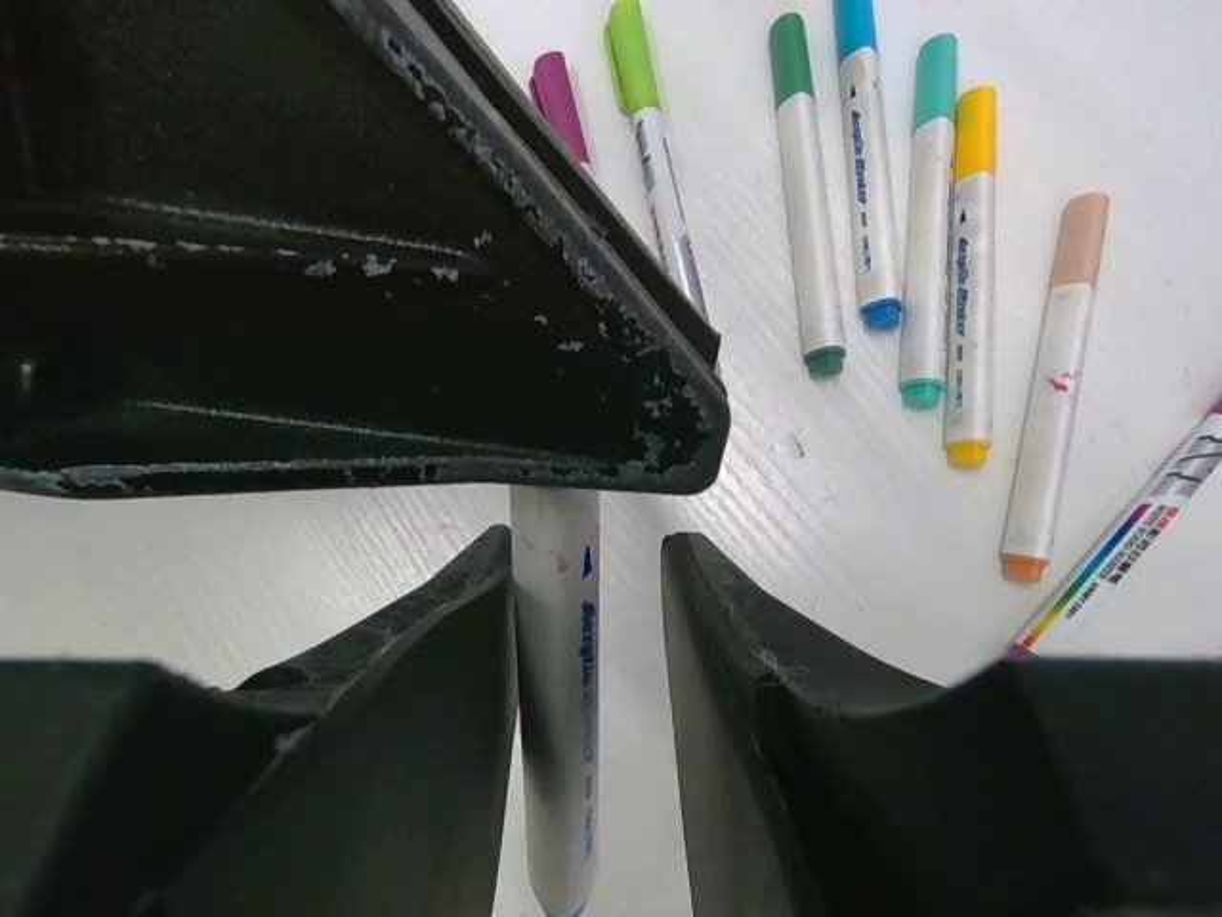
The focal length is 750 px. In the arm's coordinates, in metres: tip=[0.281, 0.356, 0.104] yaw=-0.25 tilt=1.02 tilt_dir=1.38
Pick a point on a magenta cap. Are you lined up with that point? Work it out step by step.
Magenta cap: at (548, 81)
Where the gripper would land if it went straight down: (593, 546)
Gap right in the image ≈ -0.026 m
Gap up in the image ≈ 0.157 m
Image right, in the arm's axes = (cos(yaw), sin(yaw)) = (cos(-0.25), sin(-0.25)) = (0.969, -0.247)
Image up, in the arm's axes = (-sin(yaw), cos(yaw)) = (0.247, 0.969)
Move = gap right × image right + gap up × image up = -0.026 × (0.969, -0.247) + 0.157 × (0.247, 0.969) = (0.014, 0.159) m
Goal = tip + move = (0.281, 0.356) + (0.014, 0.159) = (0.295, 0.515) m
Length of the move = √(0.014² + 0.159²) = 0.160 m
Lined up (within 0.02 m)? 0.160 ≥ 0.02, so no
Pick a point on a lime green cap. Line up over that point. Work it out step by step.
Lime green cap: at (625, 37)
Where the gripper would land if it went straight down: (593, 546)
Gap right in the image ≈ 0.001 m
Gap up in the image ≈ 0.171 m
Image right, in the arm's axes = (cos(yaw), sin(yaw)) = (cos(-0.25), sin(-0.25)) = (0.969, -0.247)
Image up, in the arm's axes = (-sin(yaw), cos(yaw)) = (0.247, 0.969)
Move = gap right × image right + gap up × image up = 0.001 × (0.969, -0.247) + 0.171 × (0.247, 0.969) = (0.043, 0.165) m
Goal = tip + move = (0.281, 0.356) + (0.043, 0.165) = (0.324, 0.521) m
Length of the move = √(0.043² + 0.165²) = 0.171 m
Lined up before the move (within 0.02 m)? 0.171 ≥ 0.02, so no
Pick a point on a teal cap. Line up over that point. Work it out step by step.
Teal cap: at (940, 52)
Where the gripper would land if it went straight down: (593, 546)
Gap right in the image ≈ 0.103 m
Gap up in the image ≈ 0.162 m
Image right, in the arm's axes = (cos(yaw), sin(yaw)) = (cos(-0.25), sin(-0.25)) = (0.969, -0.247)
Image up, in the arm's axes = (-sin(yaw), cos(yaw)) = (0.247, 0.969)
Move = gap right × image right + gap up × image up = 0.103 × (0.969, -0.247) + 0.162 × (0.247, 0.969) = (0.140, 0.132) m
Goal = tip + move = (0.281, 0.356) + (0.140, 0.132) = (0.421, 0.488) m
Length of the move = √(0.140² + 0.132²) = 0.192 m
Lined up before the move (within 0.02 m)? 0.192 ≥ 0.02, so no
